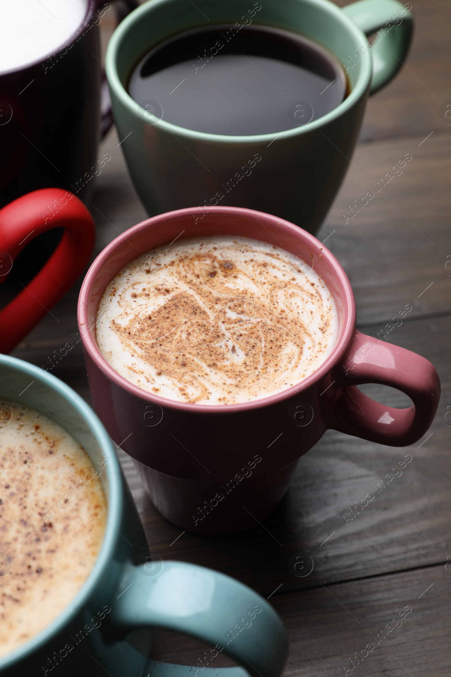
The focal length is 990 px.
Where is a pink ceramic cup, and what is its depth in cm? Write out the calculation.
Pixel: (260, 431)
Endpoints: (89, 382), (438, 401)
Span in the image = sqrt((438 - 89)^2 + (401 - 382)^2) = 350 px
True span: about 10.7 cm
Distance from the camera = focal length * true span / span in the image = 990 * 10.7 / 350 = 30.3 cm
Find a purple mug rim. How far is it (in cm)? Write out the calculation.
Pixel: (215, 408)
Endpoints: (77, 312), (355, 316)
Span in the image = sqrt((355 - 77)^2 + (316 - 312)^2) = 278 px
True span: about 8.4 cm
Distance from the camera = focal length * true span / span in the image = 990 * 8.4 / 278 = 29.9 cm
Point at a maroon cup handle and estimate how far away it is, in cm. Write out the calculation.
Pixel: (385, 374)
Endpoints: (348, 353), (424, 433)
Span in the image = sqrt((424 - 348)^2 + (433 - 353)^2) = 110 px
True span: about 3.4 cm
Distance from the camera = focal length * true span / span in the image = 990 * 3.4 / 110 = 30.6 cm
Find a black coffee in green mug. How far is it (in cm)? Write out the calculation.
Pixel: (238, 79)
Endpoints: (130, 79), (345, 81)
Span in the image = sqrt((345 - 130)^2 + (81 - 79)^2) = 215 px
True span: about 8.5 cm
Distance from the camera = focal length * true span / span in the image = 990 * 8.5 / 215 = 39.1 cm
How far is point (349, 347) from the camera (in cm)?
29.8
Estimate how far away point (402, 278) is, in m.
0.425
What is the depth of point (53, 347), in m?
0.400
